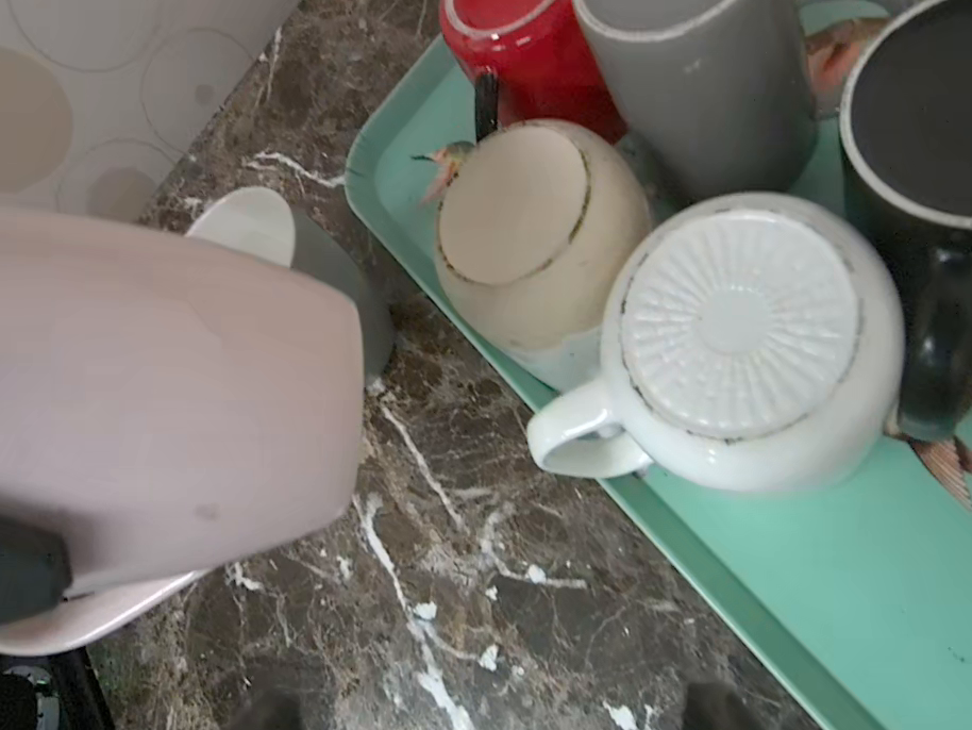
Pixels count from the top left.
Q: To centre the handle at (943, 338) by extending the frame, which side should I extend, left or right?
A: right
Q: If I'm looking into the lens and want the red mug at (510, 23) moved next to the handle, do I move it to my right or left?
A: left
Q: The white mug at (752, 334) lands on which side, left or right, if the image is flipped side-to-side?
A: left
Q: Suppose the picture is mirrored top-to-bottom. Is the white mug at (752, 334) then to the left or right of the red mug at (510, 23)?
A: right
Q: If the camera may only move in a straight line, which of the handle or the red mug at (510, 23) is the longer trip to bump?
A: the red mug
